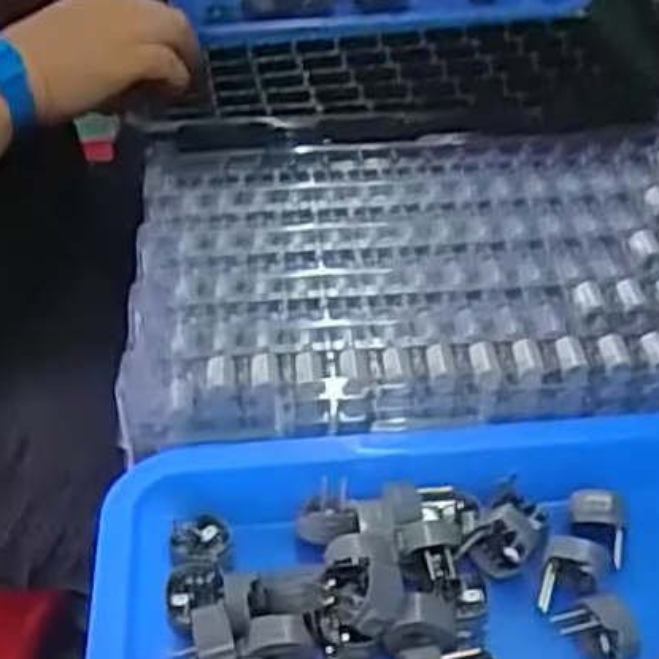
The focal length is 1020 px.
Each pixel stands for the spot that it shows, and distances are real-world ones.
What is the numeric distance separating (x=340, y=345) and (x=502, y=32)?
1.301ft

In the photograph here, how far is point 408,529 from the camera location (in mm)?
407

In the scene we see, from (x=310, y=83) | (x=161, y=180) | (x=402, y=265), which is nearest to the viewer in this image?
(x=402, y=265)

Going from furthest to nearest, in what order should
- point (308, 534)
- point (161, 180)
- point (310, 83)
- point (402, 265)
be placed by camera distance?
point (310, 83)
point (161, 180)
point (402, 265)
point (308, 534)

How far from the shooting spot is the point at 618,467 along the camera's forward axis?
44.2cm

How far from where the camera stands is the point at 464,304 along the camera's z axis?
1.671ft

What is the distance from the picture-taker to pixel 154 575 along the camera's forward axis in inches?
15.94

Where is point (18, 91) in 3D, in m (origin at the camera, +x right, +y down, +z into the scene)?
(-0.194, -0.145, 0.661)

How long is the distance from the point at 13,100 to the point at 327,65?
0.22 meters

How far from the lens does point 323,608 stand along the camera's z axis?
384 mm

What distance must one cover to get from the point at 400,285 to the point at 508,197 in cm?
10.7

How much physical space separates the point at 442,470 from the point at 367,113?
0.984ft

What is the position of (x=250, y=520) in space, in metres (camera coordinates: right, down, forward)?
(-0.035, 0.083, 0.436)

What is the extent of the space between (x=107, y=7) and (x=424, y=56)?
0.23 m

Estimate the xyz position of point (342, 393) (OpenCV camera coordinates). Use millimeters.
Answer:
(6, 29, 446)

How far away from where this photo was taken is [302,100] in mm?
680

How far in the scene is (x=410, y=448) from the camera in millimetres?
439

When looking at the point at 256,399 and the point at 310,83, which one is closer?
the point at 256,399

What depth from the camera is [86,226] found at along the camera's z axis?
0.74 metres

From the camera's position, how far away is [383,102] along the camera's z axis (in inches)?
26.86

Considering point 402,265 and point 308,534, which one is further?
point 402,265

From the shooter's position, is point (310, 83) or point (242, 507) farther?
point (310, 83)

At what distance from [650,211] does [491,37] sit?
0.892 ft
